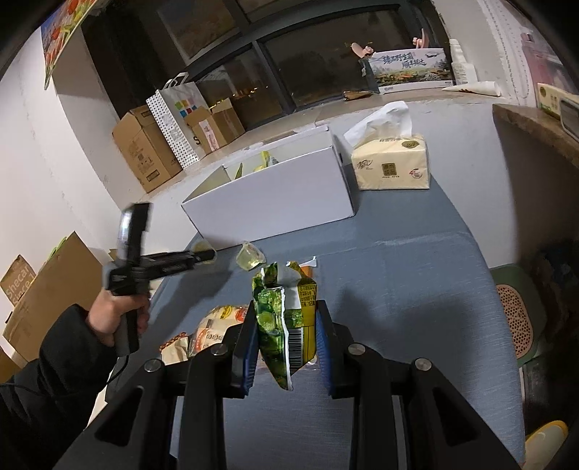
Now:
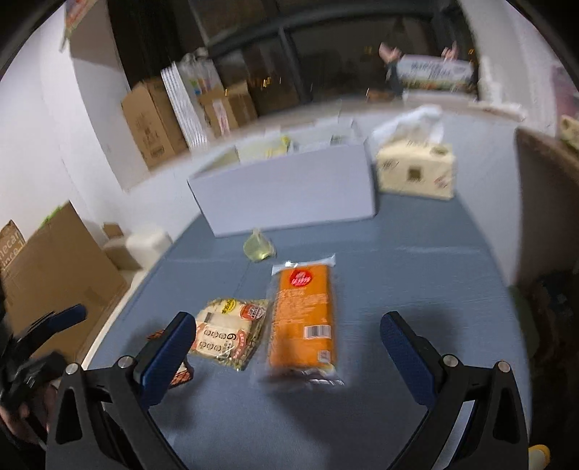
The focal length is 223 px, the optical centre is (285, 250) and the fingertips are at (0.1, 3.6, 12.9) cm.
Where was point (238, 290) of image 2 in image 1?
[234, 296]
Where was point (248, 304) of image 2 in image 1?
[242, 308]
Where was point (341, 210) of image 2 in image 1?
[322, 214]
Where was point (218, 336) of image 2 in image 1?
[218, 338]
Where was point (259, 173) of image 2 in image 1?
[242, 191]
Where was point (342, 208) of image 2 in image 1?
[323, 212]
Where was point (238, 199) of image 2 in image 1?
[228, 216]
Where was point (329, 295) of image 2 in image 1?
[311, 294]
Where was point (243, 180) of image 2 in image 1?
[229, 199]
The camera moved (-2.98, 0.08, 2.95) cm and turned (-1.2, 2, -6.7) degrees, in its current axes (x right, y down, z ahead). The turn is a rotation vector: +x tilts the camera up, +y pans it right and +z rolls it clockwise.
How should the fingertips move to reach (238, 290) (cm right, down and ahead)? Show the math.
Match in image 1: (234, 296)
Lens distortion: too large to triangulate
Depth ≈ 27.7 cm
Right of the camera = (x - centre x) × depth / focal length = (238 - 285) × 27.7 / 223 = -5.8 cm
Down from the camera = (y - centre y) × depth / focal length = (290 - 250) × 27.7 / 223 = 5.0 cm
Offset = (right, down, depth) - fingertips = (-5.8, 5.0, 27.7) - (0.1, 3.6, 12.9) = (-5.9, 1.4, 14.8) cm
Would the fingertips close on that exact spot? no
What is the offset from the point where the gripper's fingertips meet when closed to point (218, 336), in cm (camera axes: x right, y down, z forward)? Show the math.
Match in image 1: (218, 338)
Lens distortion: too large to triangulate
Depth ≈ 20.7 cm
Right of the camera ≈ -6.8 cm
Down from the camera ≈ 8.7 cm
Offset = (right, down, depth) - fingertips = (-6.8, 8.7, 20.7) - (0.1, 3.6, 12.9) = (-6.9, 5.1, 7.8) cm
Would the fingertips close on that exact spot? no
